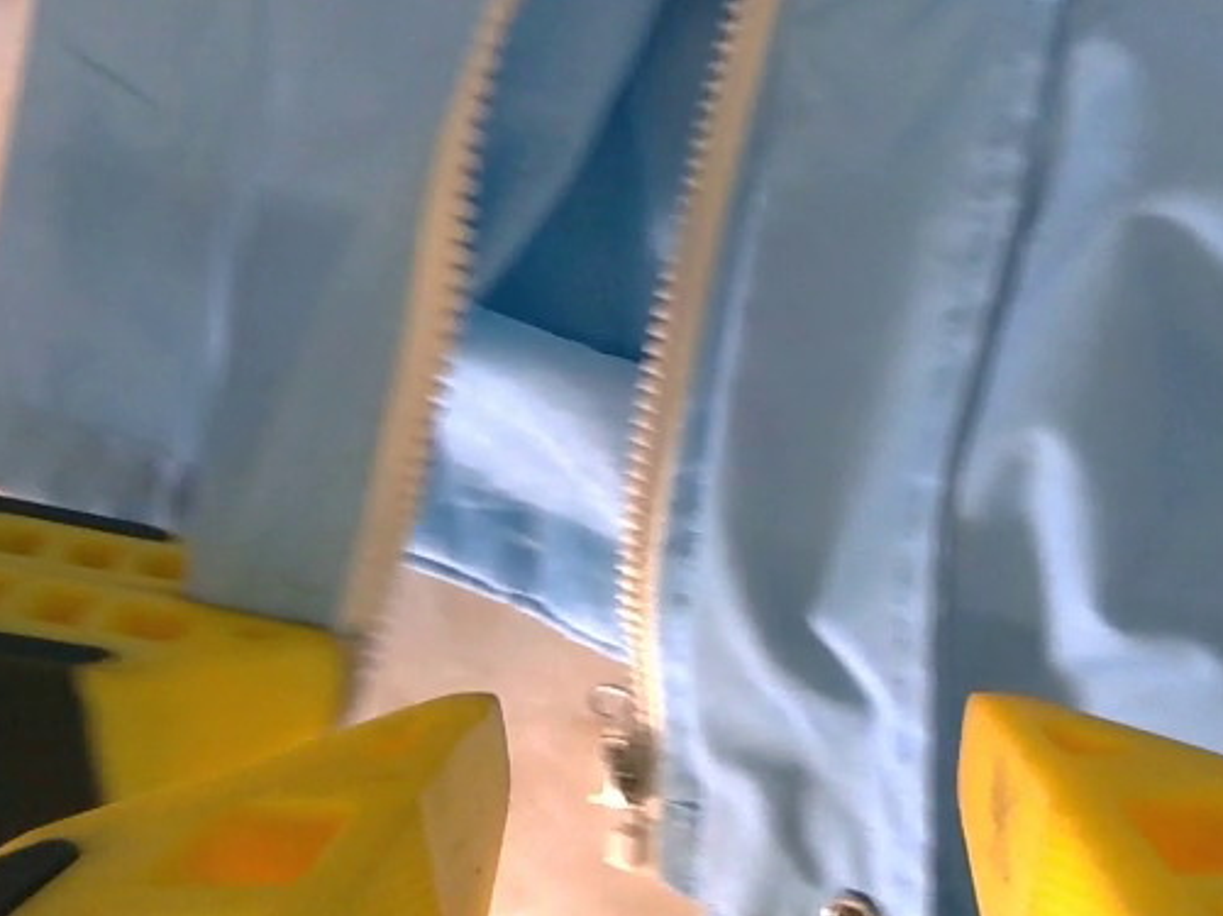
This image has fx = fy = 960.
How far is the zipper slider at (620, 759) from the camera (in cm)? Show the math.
Physical size ~ 4.0 cm
Edges: (620, 687), (620, 868)
Size in pixels = 868 - 687 = 181 px
Depth = focal length * physical size / size in pixels = 960 * 4.0 / 181 = 21.2 cm
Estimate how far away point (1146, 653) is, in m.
0.144
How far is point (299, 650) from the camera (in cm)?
14.8
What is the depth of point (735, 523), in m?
0.167
